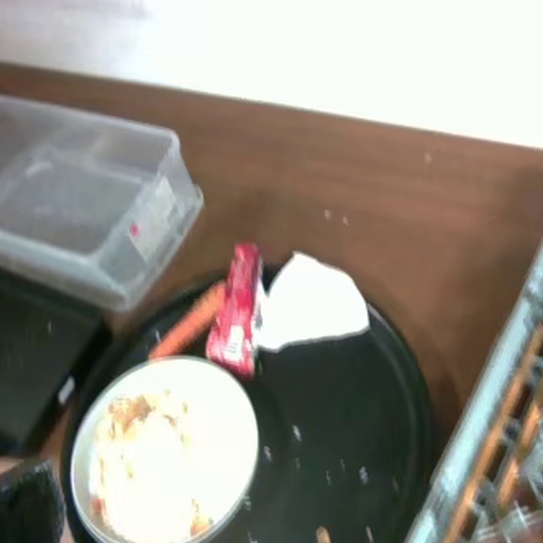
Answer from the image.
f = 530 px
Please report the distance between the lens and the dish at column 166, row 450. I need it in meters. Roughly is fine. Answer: 0.51 m.
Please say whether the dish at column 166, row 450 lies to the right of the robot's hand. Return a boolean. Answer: False
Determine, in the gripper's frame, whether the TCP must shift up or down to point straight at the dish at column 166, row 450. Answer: Down.
